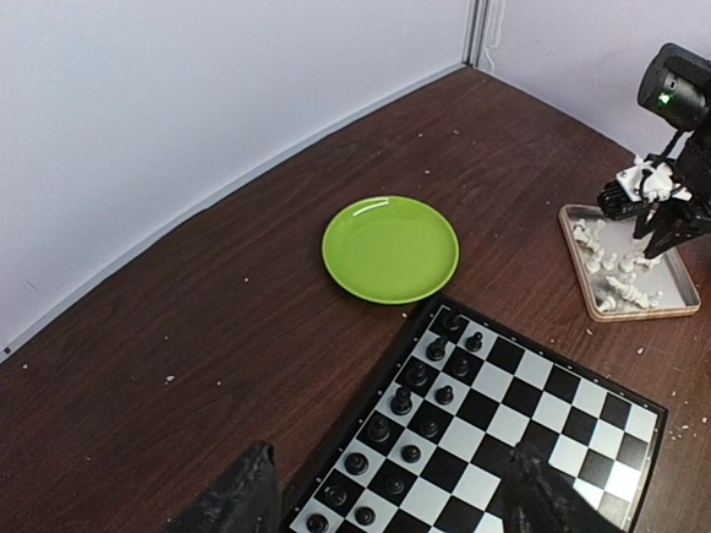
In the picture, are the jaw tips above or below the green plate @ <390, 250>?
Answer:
below
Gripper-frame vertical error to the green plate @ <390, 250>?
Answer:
10.4 cm down
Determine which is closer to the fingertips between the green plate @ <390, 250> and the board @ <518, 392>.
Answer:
board
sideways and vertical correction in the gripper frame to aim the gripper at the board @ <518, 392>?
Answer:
11.9 cm right, 17.8 cm down
